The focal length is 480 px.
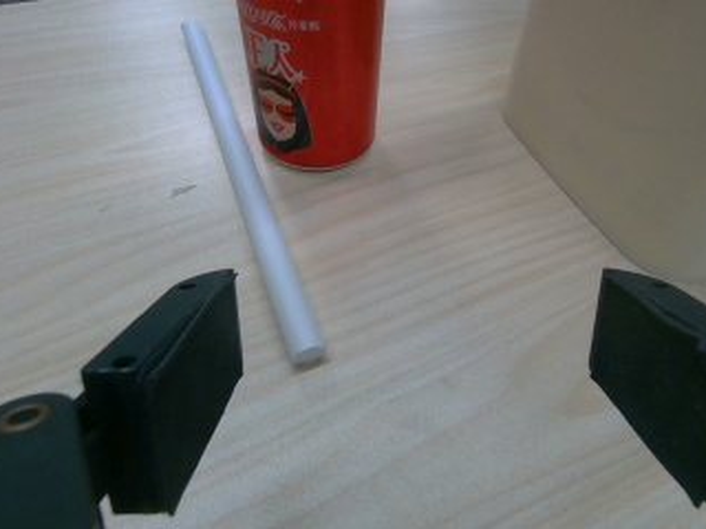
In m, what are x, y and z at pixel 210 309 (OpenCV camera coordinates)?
(-0.025, 0.008, 0.086)

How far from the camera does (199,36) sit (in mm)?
282

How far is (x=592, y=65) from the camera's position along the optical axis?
183 millimetres

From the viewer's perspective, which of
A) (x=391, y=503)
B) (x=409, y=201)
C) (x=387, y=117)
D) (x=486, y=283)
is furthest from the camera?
(x=387, y=117)

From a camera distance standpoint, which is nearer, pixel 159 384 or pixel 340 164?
pixel 159 384

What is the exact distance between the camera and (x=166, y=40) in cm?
29.2

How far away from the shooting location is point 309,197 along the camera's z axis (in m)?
0.216

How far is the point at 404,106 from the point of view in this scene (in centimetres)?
25.8

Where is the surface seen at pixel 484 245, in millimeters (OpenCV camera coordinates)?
(56, -8, 201)

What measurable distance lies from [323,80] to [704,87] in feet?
0.425

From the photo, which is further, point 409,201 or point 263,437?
point 409,201

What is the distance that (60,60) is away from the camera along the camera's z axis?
278 mm

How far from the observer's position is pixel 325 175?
225mm

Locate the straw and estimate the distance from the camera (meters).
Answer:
(250,199), 0.207 meters

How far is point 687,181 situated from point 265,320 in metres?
0.159

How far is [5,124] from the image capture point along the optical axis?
24.2 centimetres

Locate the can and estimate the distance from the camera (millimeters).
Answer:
[309,76], 182 millimeters

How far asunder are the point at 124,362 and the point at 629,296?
8.3 cm

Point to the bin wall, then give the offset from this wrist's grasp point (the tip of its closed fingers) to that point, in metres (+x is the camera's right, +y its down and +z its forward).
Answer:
[687, 122], offset (0.096, -0.056, 0.041)

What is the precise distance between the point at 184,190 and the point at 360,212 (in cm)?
7.9
